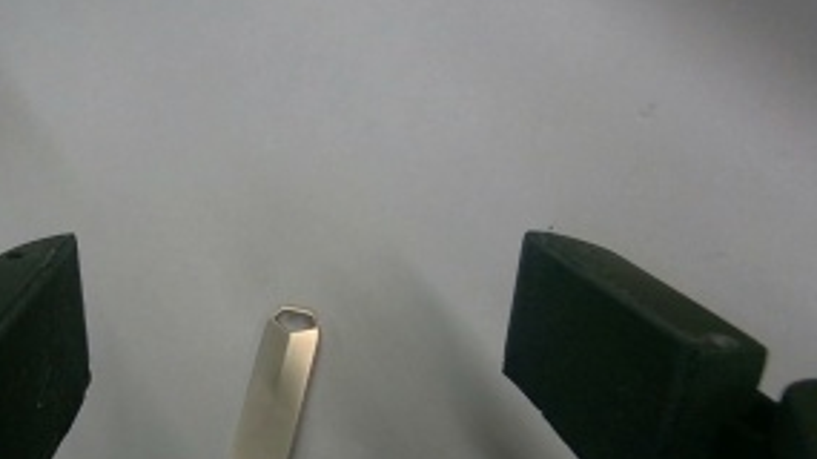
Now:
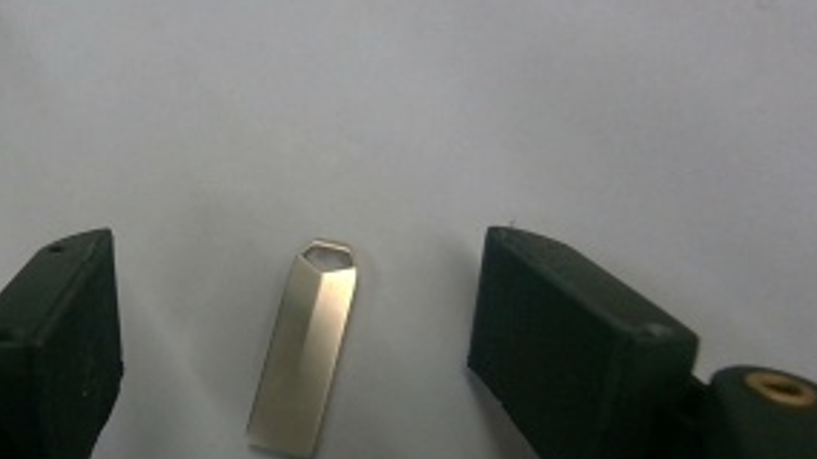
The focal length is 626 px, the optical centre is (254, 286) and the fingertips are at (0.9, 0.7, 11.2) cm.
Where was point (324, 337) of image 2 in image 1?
[292, 384]
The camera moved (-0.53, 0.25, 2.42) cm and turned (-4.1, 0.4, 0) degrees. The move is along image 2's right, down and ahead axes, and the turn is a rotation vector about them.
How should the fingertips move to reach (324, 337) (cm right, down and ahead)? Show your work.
Match in image 1: (292, 384)
Lens distortion: small
With the camera's turn undone = (292, 384) rotated by (4.1, -0.4, 0) degrees = (287, 339)
Disparity in x = 287 − 324 = -37 px
Pixels from centre = 287 − 254 = 33 px
Depth = (focal length × move right − pixels from centre × move ahead) ÷ disparity = (626 × (-0.53) − 33 × 2.42) ÷ (-37) = (-331.78 − 79.86) ÷ (-37) = -411.64 ÷ (-37) = 11.1 cm
Right of the camera = (x − centre x) × depth ÷ focal length = (324 − 254) × 11.1 ÷ 626 = 1.2 cm
Down from the camera = (y − centre y) × depth ÷ focal length = (337 − 286) × 11.1 ÷ 626 = 0.9 cm
Offset = (right, down, depth) − fingertips = (1.2, 0.9, 11.1) − (0.9, 0.7, 11.2) = (0.3, 0.2, -0.1) cm
If I closed now, would that point be between the fingertips? yes
